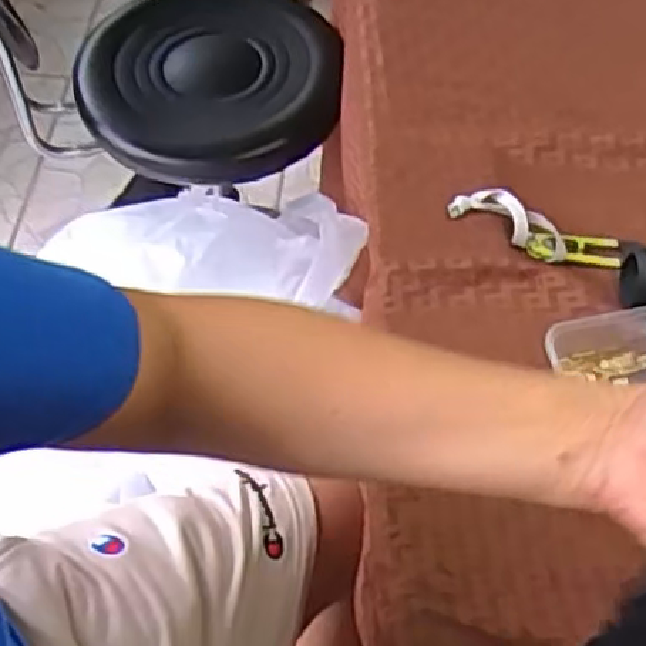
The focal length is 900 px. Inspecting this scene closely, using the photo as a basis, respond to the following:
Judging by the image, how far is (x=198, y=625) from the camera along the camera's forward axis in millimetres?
591

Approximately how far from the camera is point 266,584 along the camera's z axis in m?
0.648

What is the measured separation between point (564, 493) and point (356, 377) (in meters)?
0.102

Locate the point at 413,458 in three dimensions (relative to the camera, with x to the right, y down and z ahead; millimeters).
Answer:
(41, 61, 404)

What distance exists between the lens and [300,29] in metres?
1.108

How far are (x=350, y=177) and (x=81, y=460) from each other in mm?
412

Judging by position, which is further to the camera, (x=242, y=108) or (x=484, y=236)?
(x=242, y=108)

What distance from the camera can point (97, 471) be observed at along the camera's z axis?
821mm

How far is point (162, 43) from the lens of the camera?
1.068 metres

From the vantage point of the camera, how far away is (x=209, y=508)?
0.661 meters

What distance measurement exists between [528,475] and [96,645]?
0.999 feet

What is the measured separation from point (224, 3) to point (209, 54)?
0.077m

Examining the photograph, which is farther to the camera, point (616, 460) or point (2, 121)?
point (2, 121)

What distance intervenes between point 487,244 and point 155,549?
0.318 meters

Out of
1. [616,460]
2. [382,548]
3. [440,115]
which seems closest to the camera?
[616,460]

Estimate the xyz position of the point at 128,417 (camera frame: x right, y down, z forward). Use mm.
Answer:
(-93, 45, 433)

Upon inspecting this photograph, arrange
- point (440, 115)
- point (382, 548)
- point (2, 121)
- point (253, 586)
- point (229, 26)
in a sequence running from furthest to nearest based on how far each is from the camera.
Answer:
point (2, 121)
point (229, 26)
point (440, 115)
point (253, 586)
point (382, 548)

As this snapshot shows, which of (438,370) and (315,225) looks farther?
(315,225)

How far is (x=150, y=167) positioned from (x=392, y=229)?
1.434 ft

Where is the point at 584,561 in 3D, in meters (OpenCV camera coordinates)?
(0.158, 0.144, 0.539)

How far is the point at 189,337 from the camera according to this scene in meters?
0.421

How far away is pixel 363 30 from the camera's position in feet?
2.609

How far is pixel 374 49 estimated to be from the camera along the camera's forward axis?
0.768 metres
